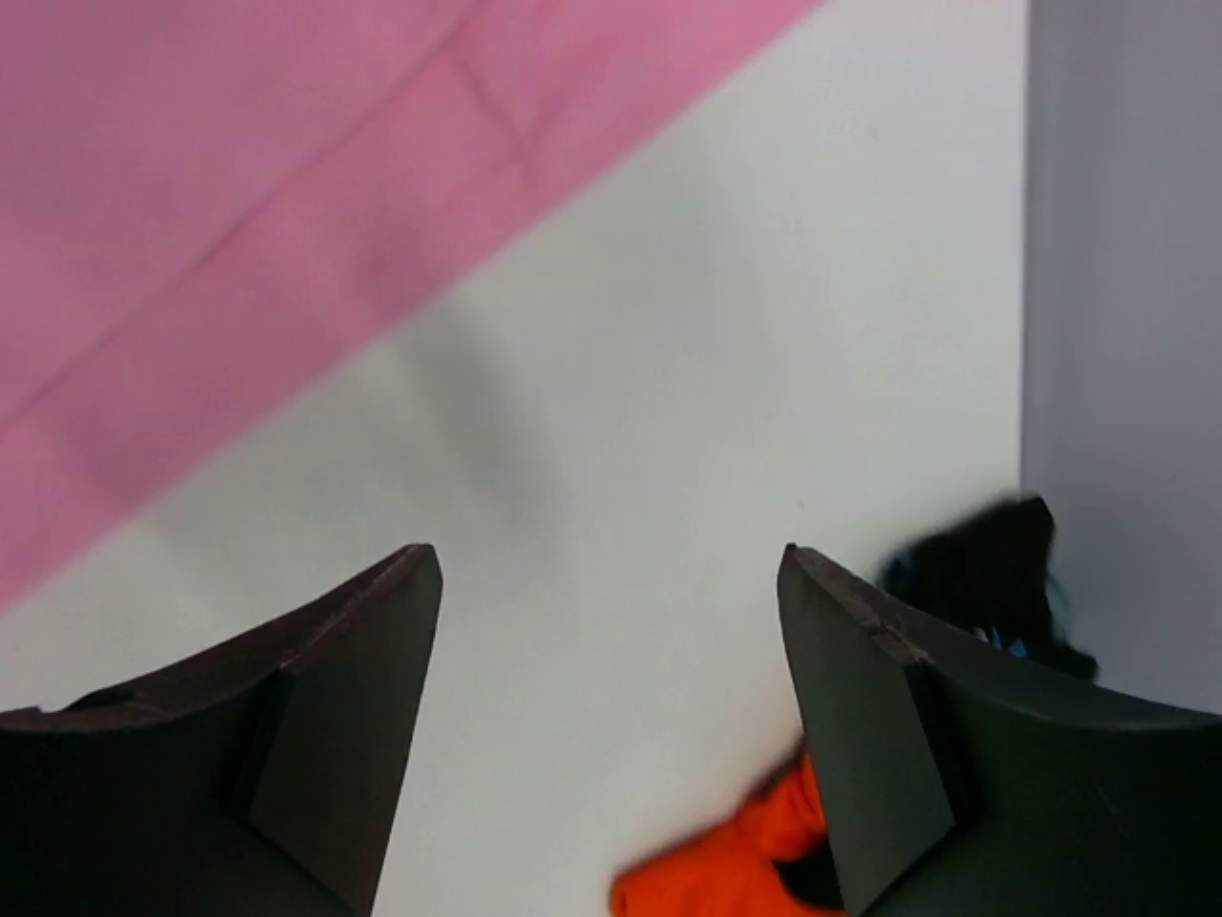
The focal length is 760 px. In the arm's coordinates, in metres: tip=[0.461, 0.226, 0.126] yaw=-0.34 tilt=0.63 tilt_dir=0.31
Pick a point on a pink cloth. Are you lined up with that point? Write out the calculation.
Pink cloth: pixel (243, 182)
Going straight down, the gripper lands at: (416, 364)
Gap right in the image ≈ -0.040 m
Gap up in the image ≈ 0.061 m
Image right, in the arm's axes = (cos(yaw), sin(yaw)) = (cos(-0.34), sin(-0.34)) = (0.943, -0.333)
Image up, in the arm's axes = (-sin(yaw), cos(yaw)) = (0.333, 0.943)
Move = gap right * image right + gap up * image up = -0.040 * (0.943, -0.333) + 0.061 * (0.333, 0.943) = (-0.017, 0.071) m
Goal = tip + move = (0.461, 0.226) + (-0.017, 0.071) = (0.444, 0.297) m
Length of the move = sqrt((-0.017)^2 + 0.071^2) = 0.073 m
Lined up (within 0.02 m)? 0.073 >= 0.02, so no
